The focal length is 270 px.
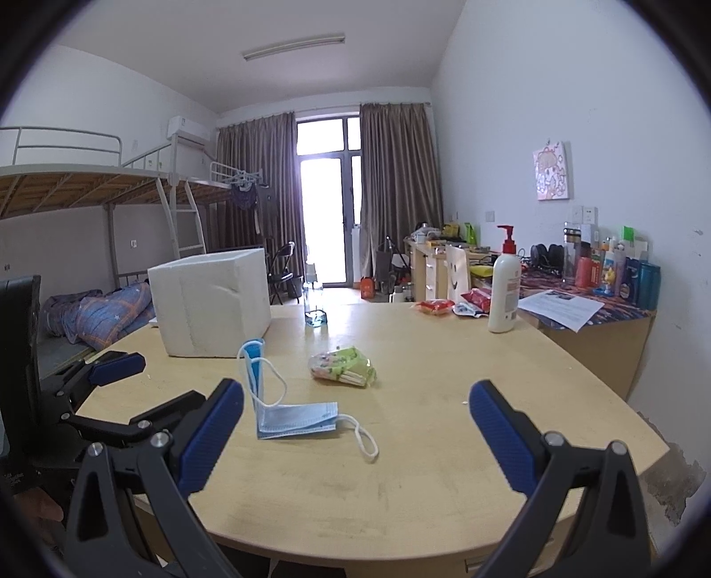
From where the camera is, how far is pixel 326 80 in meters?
2.85

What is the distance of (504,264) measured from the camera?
427 millimetres

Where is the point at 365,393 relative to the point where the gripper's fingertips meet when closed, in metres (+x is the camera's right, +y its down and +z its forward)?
(0.010, 0.072, 0.188)

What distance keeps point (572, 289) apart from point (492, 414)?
95.1 centimetres

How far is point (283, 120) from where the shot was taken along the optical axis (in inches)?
129.58

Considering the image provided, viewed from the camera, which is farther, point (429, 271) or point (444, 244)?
point (444, 244)

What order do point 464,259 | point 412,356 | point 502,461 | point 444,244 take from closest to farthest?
point 502,461
point 412,356
point 464,259
point 444,244

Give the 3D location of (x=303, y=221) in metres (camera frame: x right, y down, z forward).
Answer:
(-0.755, -1.181, 3.772)

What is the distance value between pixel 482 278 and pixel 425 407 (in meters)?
0.78

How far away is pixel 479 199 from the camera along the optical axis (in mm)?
2116

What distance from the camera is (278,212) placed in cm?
365.0

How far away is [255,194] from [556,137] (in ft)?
9.80

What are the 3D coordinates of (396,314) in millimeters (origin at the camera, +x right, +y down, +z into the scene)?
(88, 24, 594)

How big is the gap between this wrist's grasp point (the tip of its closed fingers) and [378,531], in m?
0.12

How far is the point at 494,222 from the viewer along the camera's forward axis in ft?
6.09

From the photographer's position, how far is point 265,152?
3.43 metres

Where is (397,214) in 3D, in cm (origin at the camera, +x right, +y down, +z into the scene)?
(56.5, -121.3, 356.0)

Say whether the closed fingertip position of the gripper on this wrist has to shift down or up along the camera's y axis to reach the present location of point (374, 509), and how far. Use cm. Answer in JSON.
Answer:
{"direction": "down", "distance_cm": 11.7}

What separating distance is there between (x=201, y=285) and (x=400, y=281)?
9.720ft

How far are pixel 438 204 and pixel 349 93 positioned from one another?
2160mm

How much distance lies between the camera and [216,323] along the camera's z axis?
389 millimetres

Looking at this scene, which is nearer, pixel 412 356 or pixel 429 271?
pixel 412 356

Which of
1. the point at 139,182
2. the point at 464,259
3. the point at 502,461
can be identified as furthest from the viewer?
the point at 139,182

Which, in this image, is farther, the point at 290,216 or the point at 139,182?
the point at 290,216

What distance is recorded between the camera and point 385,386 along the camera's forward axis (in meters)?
0.33

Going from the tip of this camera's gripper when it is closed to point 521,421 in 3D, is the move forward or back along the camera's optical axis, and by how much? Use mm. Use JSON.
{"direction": "back", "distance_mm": 56}

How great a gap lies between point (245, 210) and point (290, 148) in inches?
44.99
